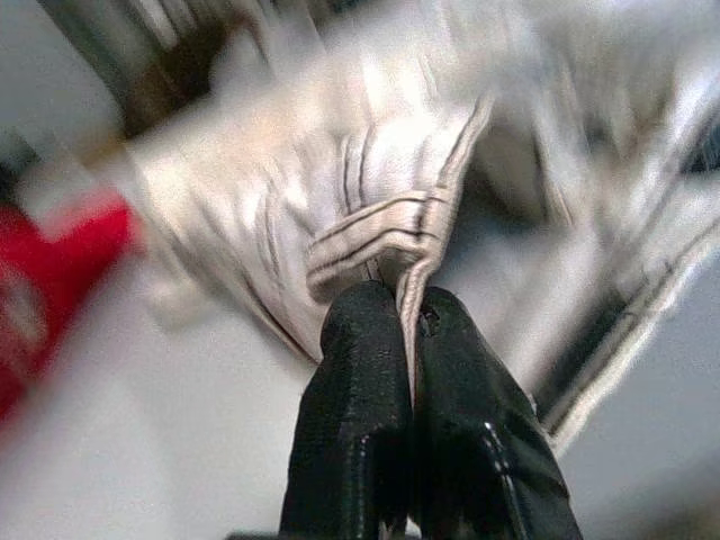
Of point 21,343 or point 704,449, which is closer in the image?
point 704,449

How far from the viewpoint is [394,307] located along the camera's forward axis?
7.7 cm

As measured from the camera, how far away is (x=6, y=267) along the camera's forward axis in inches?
12.38

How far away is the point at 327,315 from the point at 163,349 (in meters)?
0.238

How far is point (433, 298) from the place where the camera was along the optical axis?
0.077 meters

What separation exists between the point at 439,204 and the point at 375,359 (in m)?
0.035

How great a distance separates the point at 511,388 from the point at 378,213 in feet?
0.140

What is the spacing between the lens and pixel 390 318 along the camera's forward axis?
0.240ft

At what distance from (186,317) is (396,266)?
0.782ft

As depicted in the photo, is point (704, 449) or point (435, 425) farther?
point (704, 449)

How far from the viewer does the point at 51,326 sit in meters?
0.343

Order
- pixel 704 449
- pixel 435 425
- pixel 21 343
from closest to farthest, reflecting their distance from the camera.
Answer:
1. pixel 435 425
2. pixel 704 449
3. pixel 21 343

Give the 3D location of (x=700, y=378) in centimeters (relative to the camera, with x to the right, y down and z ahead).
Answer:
(9.8, 3.2, 13.3)

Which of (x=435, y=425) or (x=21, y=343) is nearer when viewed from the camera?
(x=435, y=425)

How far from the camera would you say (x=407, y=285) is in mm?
79

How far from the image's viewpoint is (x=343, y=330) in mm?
71

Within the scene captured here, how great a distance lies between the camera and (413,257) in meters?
0.082

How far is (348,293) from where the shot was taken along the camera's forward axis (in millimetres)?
80

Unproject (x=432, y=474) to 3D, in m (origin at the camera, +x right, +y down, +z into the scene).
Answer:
(0.009, 0.027, 0.061)

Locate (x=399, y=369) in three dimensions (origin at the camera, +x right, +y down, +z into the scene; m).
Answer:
(0.005, 0.014, 0.065)

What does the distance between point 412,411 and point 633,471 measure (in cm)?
10.6

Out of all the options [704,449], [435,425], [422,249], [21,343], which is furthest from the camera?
[21,343]
